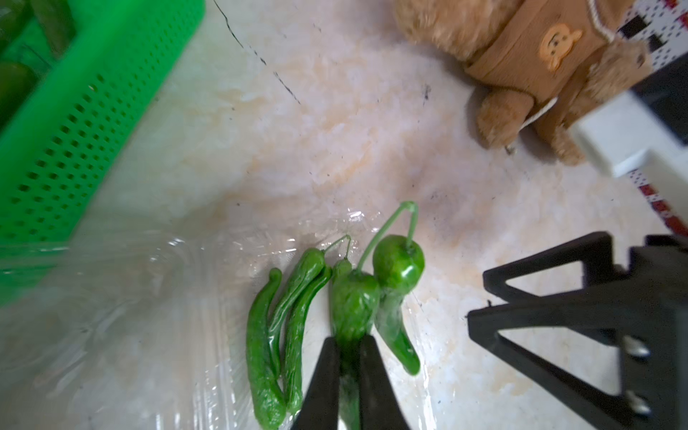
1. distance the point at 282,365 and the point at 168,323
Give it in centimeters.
Roughly 9.4 cm.
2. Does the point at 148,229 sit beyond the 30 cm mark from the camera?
no
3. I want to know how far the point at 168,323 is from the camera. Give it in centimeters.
Estimated at 18.7 cm.
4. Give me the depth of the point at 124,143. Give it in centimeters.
The camera is 19.8 cm from the point at 124,143.
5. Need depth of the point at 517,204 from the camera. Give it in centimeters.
Approximately 28.6 cm.
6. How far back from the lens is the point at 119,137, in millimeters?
187 mm.
